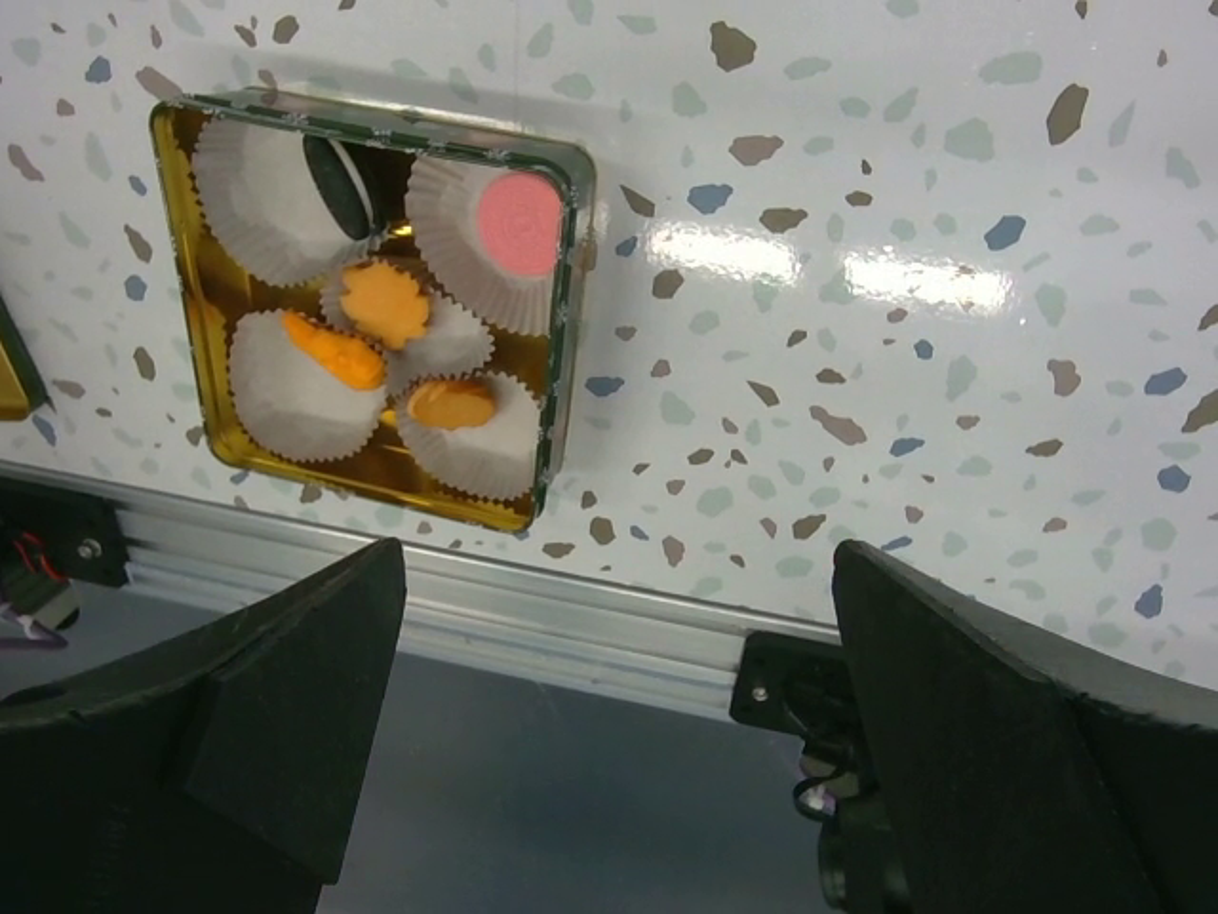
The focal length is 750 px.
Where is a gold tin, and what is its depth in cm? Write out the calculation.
Position in the image: (221, 294)
Endpoints: (180, 277), (573, 337)
Size in pixels = √((573 - 180)² + (337 - 277)²) = 398 px
Physical size ≈ 17.6 cm
Distance from the camera = focal length × physical size / size in pixels = 750 × 17.6 / 398 = 33.2 cm
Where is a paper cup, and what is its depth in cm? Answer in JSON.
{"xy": [297, 410], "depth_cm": 40.0}
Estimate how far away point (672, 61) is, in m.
0.29
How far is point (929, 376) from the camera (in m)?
0.34
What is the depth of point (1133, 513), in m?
0.35
